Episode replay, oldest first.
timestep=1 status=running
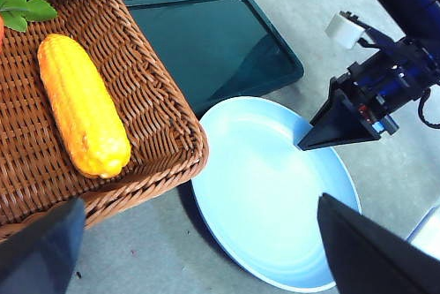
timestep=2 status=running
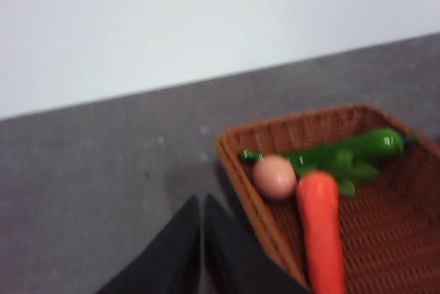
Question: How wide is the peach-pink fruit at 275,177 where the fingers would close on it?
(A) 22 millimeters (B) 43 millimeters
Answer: B

